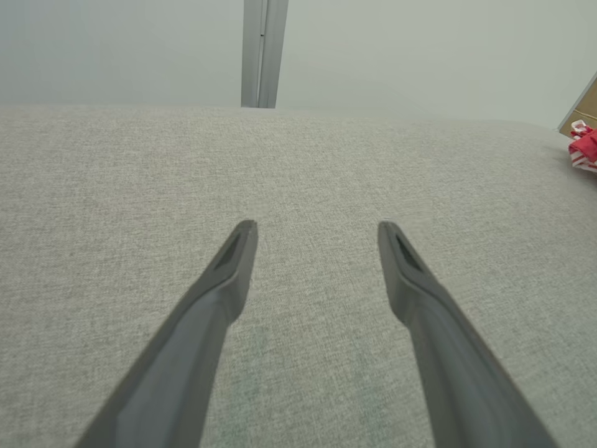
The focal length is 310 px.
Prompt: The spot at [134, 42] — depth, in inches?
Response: 19.9 in

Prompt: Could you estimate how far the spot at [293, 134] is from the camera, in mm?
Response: 294 mm

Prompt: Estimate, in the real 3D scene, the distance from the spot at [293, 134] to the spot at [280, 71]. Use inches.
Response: 15.1 in

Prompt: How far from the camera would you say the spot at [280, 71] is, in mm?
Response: 604 mm

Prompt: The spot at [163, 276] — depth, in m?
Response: 0.157 m

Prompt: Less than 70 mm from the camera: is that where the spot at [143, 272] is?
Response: No

